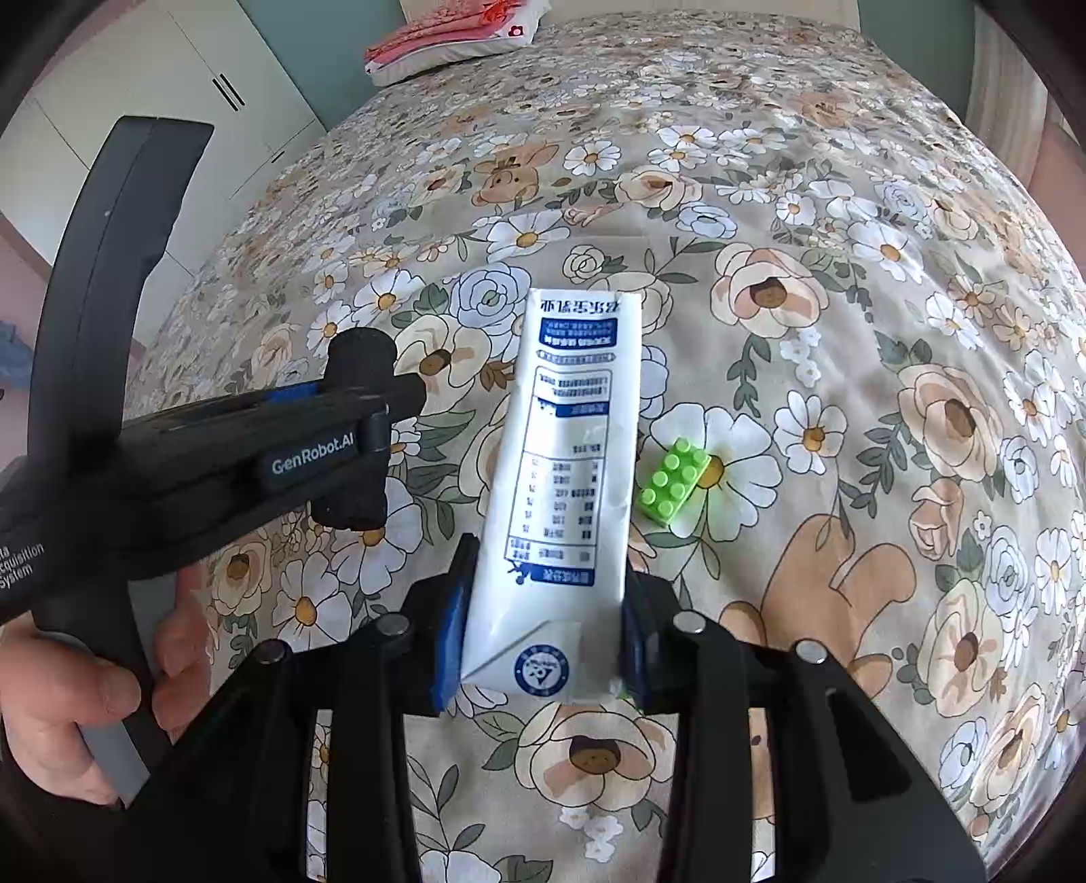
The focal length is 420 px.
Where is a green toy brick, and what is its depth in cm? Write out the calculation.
Location: (672, 482)
Opposite edges: (649, 516), (696, 448)
Span in the image = √((696 − 649)² + (516 − 448)²) = 83 px
Physical span ≈ 4.3 cm
Depth = focal length × physical span / span in the image = 420 × 4.3 / 83 = 21.8 cm
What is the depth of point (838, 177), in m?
0.275
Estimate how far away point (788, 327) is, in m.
0.230
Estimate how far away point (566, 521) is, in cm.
10.0
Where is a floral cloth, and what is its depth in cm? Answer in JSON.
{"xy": [865, 323], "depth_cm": 21.4}
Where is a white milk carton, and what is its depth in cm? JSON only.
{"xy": [544, 617], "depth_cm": 9.0}
